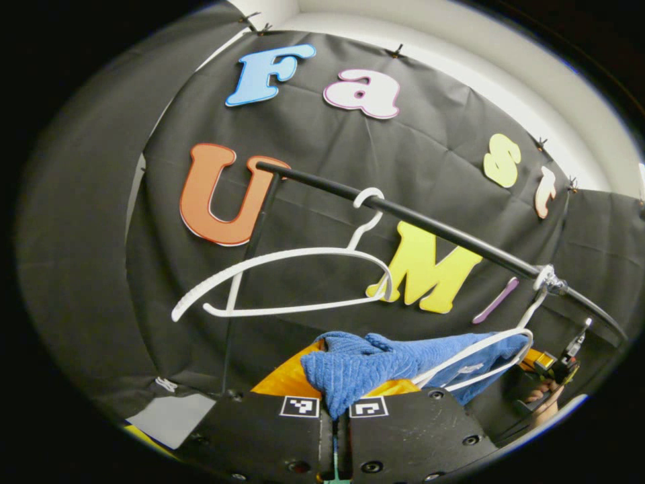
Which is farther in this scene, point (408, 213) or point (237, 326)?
point (237, 326)

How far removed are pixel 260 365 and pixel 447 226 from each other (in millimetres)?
818

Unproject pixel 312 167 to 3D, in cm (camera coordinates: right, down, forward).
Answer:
(-2.9, -21.8, 52.6)

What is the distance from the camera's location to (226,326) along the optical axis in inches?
24.82

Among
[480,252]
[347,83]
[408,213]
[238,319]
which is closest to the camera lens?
[480,252]

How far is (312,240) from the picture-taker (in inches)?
21.71

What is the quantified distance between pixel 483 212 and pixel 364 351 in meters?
0.686

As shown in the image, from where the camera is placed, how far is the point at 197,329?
2.100 ft

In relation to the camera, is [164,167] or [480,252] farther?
[164,167]

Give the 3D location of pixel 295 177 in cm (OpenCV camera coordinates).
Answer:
(-4.1, -10.7, 30.2)

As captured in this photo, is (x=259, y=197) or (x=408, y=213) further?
(x=259, y=197)

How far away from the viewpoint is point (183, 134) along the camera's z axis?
0.460 meters

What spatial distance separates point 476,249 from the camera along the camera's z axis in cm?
17.6

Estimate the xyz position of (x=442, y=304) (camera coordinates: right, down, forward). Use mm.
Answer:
(390, 232, 596)

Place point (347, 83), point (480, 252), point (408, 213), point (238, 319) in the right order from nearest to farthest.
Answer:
point (480, 252) → point (408, 213) → point (347, 83) → point (238, 319)

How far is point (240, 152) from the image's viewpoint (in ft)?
1.662

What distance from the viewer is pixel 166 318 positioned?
612 millimetres

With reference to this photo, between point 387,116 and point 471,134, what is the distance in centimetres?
31.5

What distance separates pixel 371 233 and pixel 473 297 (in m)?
0.453

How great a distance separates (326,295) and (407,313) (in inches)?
10.93

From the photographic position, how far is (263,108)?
0.473 m

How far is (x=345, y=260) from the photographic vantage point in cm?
57.0

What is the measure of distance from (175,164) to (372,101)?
609mm
